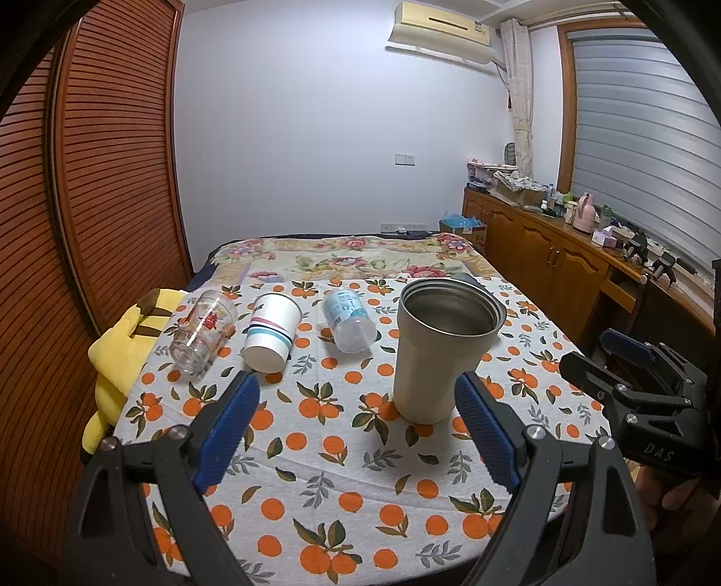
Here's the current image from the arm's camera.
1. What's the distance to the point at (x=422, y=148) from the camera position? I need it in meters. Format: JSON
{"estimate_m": 2.02}
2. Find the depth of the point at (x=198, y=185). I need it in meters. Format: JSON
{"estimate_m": 1.85}
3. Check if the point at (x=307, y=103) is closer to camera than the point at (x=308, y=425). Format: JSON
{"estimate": false}
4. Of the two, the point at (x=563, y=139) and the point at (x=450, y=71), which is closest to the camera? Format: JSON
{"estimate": "point at (x=563, y=139)"}
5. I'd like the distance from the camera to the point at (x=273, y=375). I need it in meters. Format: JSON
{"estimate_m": 0.32}
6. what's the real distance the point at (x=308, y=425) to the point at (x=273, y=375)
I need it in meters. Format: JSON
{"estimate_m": 0.08}
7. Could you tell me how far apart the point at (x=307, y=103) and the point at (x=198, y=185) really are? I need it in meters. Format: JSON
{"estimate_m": 1.08}
